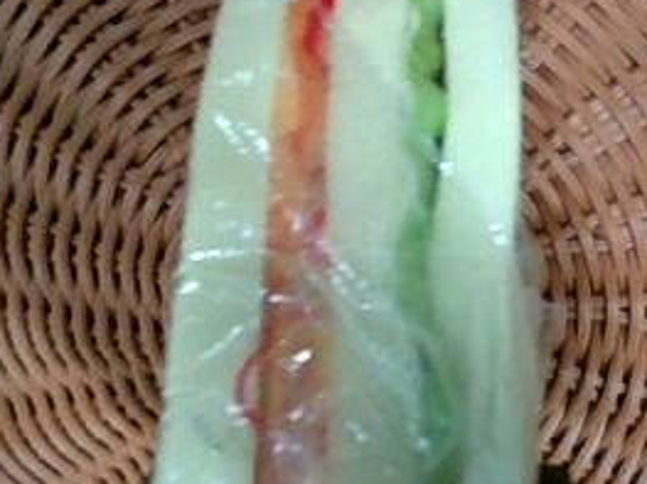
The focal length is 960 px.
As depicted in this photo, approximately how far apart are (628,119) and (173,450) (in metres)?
0.10

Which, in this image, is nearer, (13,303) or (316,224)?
(316,224)

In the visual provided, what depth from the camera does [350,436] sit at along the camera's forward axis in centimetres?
12.9

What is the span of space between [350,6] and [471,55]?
0.068ft

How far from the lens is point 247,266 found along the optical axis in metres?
0.14

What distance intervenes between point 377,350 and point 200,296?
0.03 m

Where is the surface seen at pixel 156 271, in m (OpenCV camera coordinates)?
(-0.034, 0.006, 0.210)

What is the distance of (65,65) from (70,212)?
0.100ft

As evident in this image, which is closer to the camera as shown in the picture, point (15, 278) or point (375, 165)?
point (375, 165)

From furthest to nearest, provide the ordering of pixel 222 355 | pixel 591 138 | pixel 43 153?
pixel 43 153 > pixel 591 138 > pixel 222 355

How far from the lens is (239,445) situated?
13.0 cm

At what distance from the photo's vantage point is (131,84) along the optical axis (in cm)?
19.8

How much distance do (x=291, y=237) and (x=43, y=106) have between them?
8.6cm

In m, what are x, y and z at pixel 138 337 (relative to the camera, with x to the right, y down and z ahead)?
(-0.038, 0.020, 0.217)

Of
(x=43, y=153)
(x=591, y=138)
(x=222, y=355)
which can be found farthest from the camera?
(x=43, y=153)

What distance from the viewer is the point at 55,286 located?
0.21 m

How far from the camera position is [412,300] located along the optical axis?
13.6cm

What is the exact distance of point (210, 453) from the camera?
13.0cm

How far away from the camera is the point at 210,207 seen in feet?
0.46

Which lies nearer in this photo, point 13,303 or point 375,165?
point 375,165

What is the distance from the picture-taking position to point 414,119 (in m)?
0.14

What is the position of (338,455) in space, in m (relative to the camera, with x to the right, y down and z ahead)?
(0.002, 0.027, 0.129)
